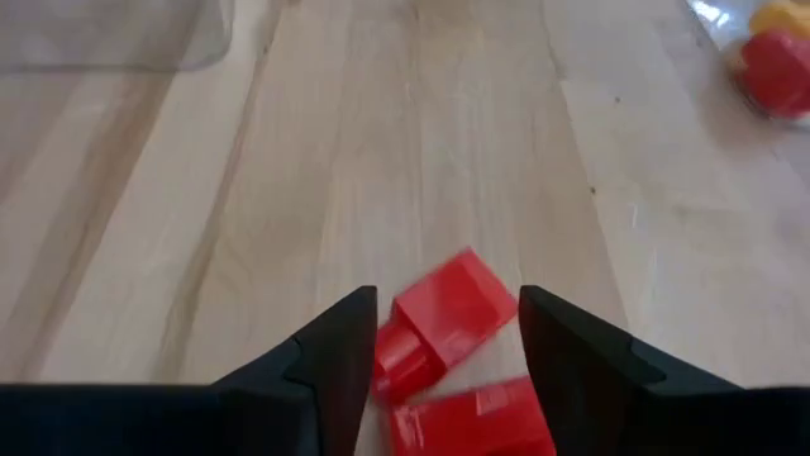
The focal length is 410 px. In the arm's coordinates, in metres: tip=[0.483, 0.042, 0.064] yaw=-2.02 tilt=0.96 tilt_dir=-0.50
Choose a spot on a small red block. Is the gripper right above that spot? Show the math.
Small red block: at (443, 318)
Going straight down, the gripper lands at: (431, 344)
Gap right in the image ≈ 0.005 m
Gap up in the image ≈ 0.009 m
Image right, in the arm's axes = (cos(yaw), sin(yaw)) = (cos(-2.02), sin(-2.02)) = (-0.434, -0.901)
Image up, in the arm's axes = (-sin(yaw), cos(yaw)) = (0.901, -0.434)
Move = gap right · image right + gap up · image up = 0.005 · (-0.434, -0.901) + 0.009 · (0.901, -0.434) = (0.006, -0.008) m
New position = tip + move = (0.483, 0.042) + (0.006, -0.008) = (0.489, 0.034) m
Length of the move = √(0.006² + (-0.008)²) = 0.010 m
Lined up (within 0.02 m)? 0.010 < 0.02, so yes
